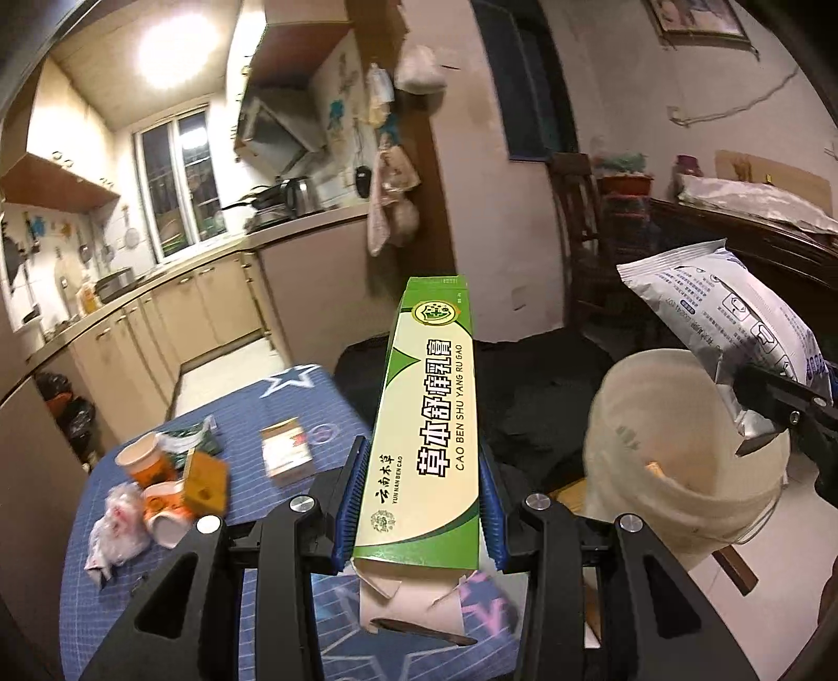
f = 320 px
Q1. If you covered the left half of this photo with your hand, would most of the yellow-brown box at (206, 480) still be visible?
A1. no

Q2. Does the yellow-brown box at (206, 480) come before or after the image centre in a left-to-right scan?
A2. before

